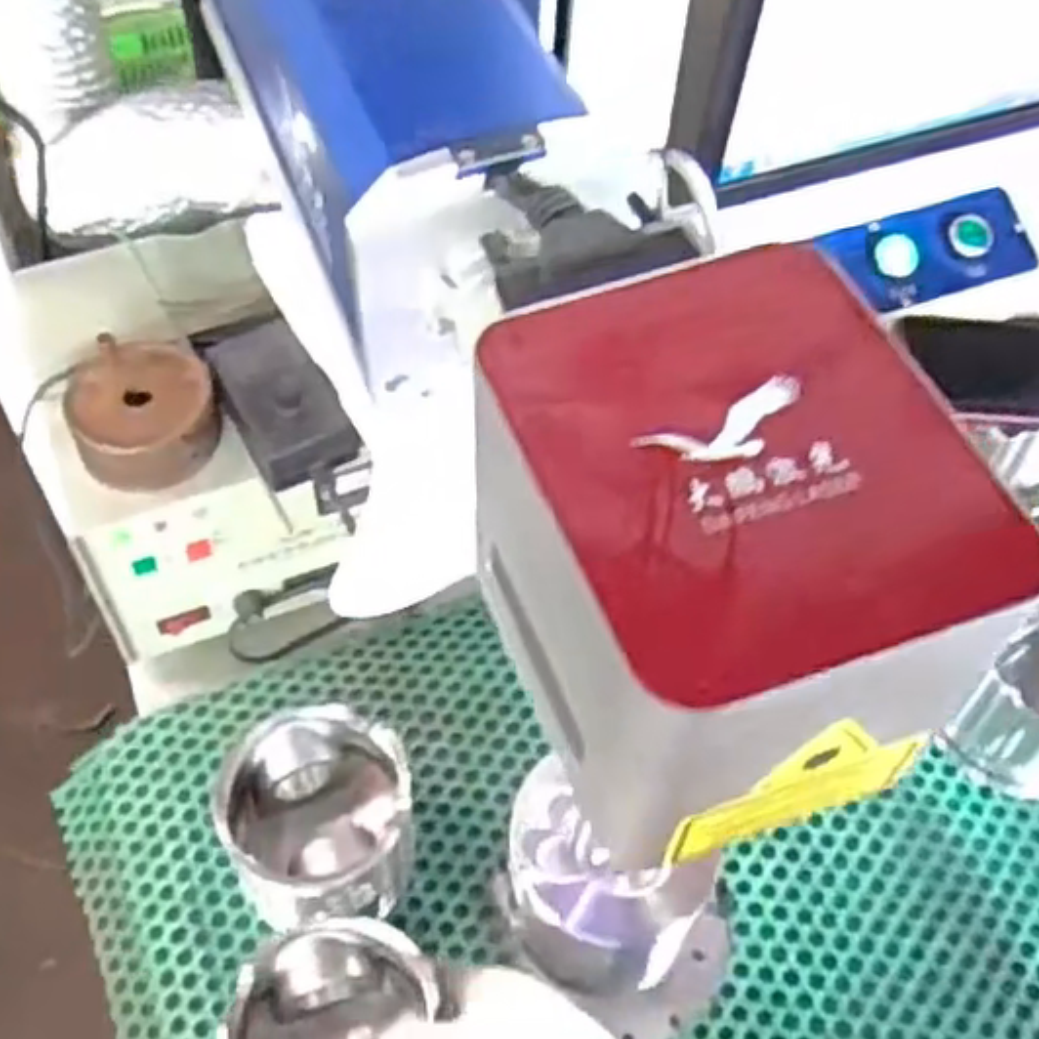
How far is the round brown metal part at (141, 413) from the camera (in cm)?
62.0
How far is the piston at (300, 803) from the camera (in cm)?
60.4
